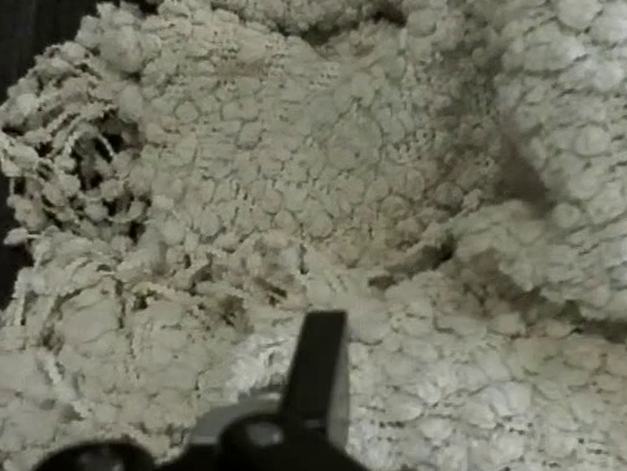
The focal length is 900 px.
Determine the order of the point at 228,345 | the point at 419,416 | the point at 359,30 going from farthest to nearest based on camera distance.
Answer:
the point at 359,30 → the point at 228,345 → the point at 419,416

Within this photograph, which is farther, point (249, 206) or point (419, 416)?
point (249, 206)

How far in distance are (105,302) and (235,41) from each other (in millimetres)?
122

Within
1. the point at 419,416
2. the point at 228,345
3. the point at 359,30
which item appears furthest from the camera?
the point at 359,30

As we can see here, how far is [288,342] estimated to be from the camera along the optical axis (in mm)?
272

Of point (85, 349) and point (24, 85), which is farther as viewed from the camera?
point (24, 85)

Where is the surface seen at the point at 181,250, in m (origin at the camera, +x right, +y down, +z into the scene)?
(-0.051, 0.006, 0.367)

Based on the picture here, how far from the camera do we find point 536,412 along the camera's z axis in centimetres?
25.3

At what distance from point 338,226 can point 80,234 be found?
13.8cm

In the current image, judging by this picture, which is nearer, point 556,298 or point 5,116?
point 556,298

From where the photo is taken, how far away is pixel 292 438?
0.380 feet

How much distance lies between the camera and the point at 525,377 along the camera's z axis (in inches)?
10.37

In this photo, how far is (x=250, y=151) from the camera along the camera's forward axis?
14.48 inches

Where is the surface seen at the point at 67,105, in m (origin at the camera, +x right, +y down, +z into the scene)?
(-0.106, -0.056, 0.409)

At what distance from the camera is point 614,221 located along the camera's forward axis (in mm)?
237

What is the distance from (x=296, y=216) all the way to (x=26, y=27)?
0.16 metres

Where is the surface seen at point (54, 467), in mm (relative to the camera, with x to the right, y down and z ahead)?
(-30, 27, 111)

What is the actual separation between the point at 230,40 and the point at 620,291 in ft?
0.68

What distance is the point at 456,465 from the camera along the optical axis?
0.803 feet

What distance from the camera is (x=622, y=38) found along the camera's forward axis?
0.24 metres

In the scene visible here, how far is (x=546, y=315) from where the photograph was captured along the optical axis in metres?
0.28

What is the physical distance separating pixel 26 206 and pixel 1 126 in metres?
0.04

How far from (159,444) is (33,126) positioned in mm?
181
